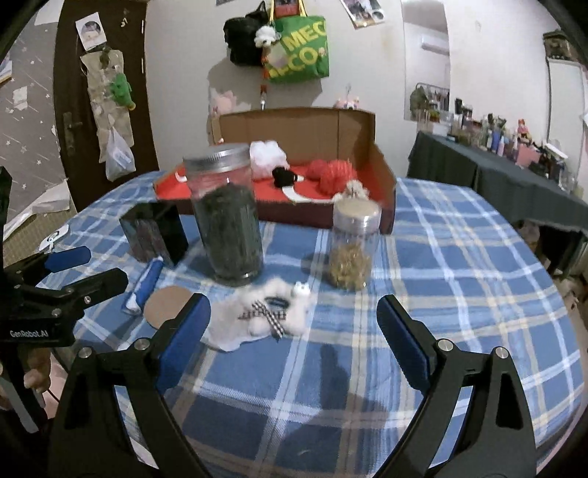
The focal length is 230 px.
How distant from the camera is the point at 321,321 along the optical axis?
0.179m

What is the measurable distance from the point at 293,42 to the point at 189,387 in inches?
48.83

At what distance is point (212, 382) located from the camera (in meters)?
0.132

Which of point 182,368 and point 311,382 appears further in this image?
point 311,382

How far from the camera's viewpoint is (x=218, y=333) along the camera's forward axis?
0.551 feet

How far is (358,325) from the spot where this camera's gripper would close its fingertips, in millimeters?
79

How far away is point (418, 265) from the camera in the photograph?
22.6 centimetres

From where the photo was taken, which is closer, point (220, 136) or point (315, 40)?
point (220, 136)

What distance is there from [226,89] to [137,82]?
74.7cm

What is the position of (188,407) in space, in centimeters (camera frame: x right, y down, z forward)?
(-7.2, 12.1, 11.1)

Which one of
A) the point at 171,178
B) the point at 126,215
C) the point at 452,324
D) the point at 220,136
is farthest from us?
the point at 220,136

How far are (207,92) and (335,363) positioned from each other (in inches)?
61.71

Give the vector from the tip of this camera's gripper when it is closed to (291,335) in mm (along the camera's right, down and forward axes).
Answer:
(-2, 44, 40)

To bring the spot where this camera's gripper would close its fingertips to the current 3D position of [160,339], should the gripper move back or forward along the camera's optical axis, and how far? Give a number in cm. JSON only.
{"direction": "back", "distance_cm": 6.3}

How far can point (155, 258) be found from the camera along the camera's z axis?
0.747 ft

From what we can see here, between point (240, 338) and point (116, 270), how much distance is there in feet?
0.349

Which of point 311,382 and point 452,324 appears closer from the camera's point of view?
point 311,382

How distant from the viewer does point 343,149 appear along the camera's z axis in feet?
1.542

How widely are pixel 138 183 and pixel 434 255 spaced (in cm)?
69.9

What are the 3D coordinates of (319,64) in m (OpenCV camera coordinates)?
(0.136, -0.831, 0.874)

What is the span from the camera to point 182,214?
0.321 metres

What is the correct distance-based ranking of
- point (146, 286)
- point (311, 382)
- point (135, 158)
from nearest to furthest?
point (311, 382)
point (146, 286)
point (135, 158)

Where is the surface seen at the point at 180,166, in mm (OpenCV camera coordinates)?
(-208, -127, 375)

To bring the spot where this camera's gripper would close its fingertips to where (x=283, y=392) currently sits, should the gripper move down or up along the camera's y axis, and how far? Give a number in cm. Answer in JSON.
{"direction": "down", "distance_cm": 7.1}

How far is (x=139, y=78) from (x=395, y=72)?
1723 mm

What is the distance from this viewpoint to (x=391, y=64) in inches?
36.01

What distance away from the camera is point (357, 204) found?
0.598 feet
